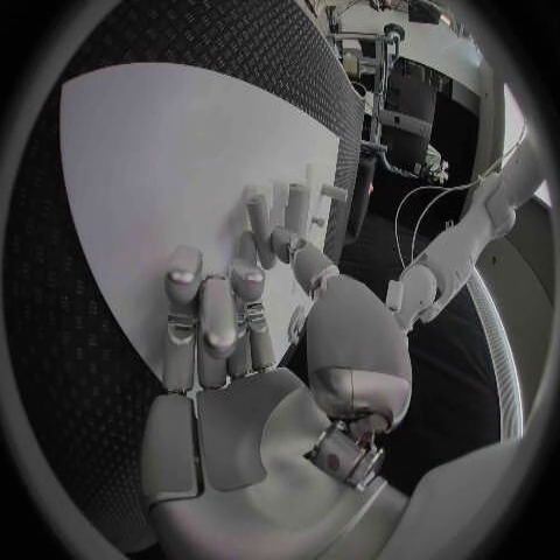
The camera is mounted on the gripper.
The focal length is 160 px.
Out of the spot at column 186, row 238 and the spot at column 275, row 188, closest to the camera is the spot at column 186, row 238.
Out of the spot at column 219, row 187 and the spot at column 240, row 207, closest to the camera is the spot at column 219, row 187.
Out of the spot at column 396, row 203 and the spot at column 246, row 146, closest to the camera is the spot at column 246, row 146.
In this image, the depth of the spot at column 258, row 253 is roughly 0.14 m.
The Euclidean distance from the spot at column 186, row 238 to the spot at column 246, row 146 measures 0.07 m.
